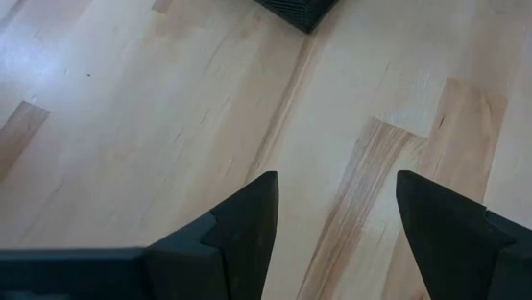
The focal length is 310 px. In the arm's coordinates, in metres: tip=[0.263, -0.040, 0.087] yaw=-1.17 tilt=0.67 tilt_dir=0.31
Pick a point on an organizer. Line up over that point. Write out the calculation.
Organizer: pixel (302, 10)
Going straight down, the gripper lands at: (316, 205)
Error right in the image ≈ -0.011 m
Error up in the image ≈ 0.121 m
Image right, in the arm's axes = (cos(yaw), sin(yaw)) = (cos(-1.17), sin(-1.17)) = (0.390, -0.921)
Image up, in the arm's axes = (-sin(yaw), cos(yaw)) = (0.921, 0.390)
Move = error right * image right + error up * image up = -0.011 * (0.390, -0.921) + 0.121 * (0.921, 0.390) = (0.107, 0.057) m
Target = tip + move = (0.263, -0.040) + (0.107, 0.057) = (0.370, 0.017) m
Distance to move = sqrt(0.107^2 + 0.057^2) = 0.121 m
Lined up already (within 0.02 m)? 0.121 >= 0.02, so no
